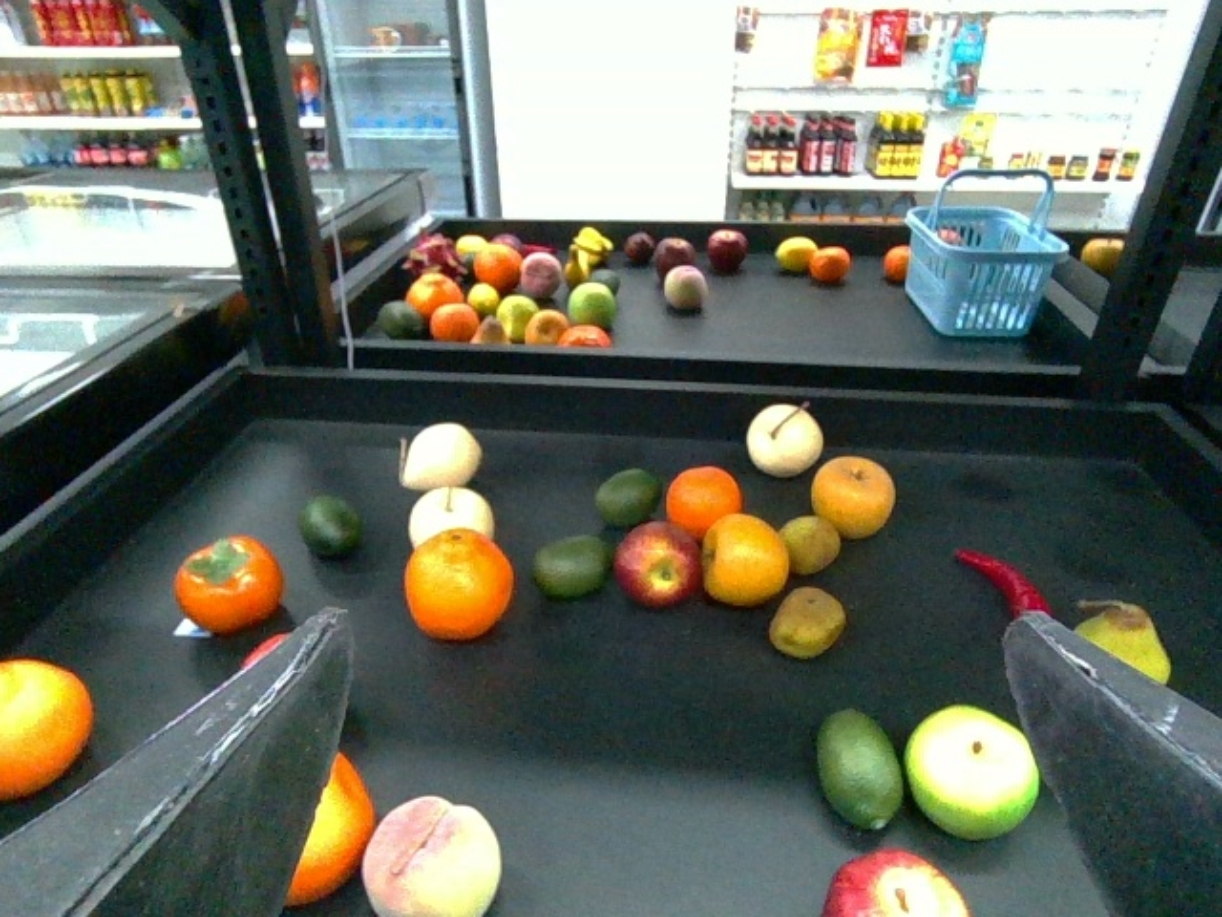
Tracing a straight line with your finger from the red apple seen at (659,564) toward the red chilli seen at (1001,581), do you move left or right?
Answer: Right
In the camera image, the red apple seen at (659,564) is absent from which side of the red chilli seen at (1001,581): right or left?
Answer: Right
